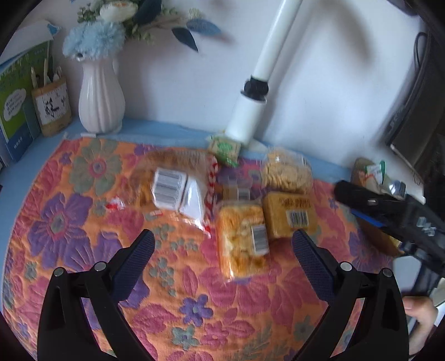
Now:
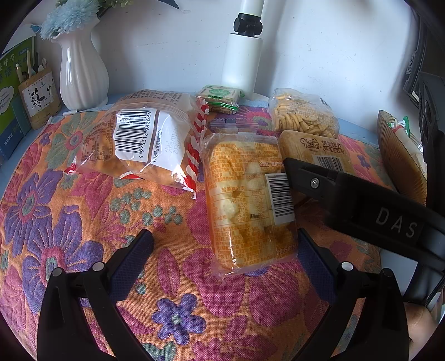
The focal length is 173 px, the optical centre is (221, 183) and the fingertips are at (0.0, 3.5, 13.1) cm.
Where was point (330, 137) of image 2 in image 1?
[303, 194]
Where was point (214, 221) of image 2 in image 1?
[221, 252]
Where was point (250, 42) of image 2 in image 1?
[255, 105]
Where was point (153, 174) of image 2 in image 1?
[179, 217]
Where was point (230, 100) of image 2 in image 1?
[233, 157]
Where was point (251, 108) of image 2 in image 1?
[247, 161]
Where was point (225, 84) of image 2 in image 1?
[229, 136]
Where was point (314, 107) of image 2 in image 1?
[295, 169]
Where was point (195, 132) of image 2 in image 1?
[209, 191]
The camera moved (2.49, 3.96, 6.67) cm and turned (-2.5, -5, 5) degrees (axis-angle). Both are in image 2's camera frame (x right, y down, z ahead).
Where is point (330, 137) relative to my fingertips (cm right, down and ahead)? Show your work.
Same point in image 1: (303, 194)
Lens distortion: too large to triangulate
Depth ≈ 14.9 cm
Right of the camera ≈ 11.4 cm
Down from the camera ≈ -4.8 cm
From the fingertips = (right, down, depth) - fingertips = (11.4, -4.8, 14.9) - (0.0, 3.5, 13.1) = (11.4, -8.3, 1.8) cm
Is that point where the fingertips would close? no
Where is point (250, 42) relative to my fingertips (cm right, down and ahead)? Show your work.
Same point in image 1: (255, 105)
Lens distortion: too large to triangulate
Depth ≈ 14.9 cm
Right of the camera ≈ 3.4 cm
Down from the camera ≈ -16.5 cm
From the fingertips = (right, down, depth) - fingertips = (3.4, -16.5, 14.9) - (0.0, 3.5, 13.1) = (3.4, -20.0, 1.8) cm
Is that point where the fingertips would close? no
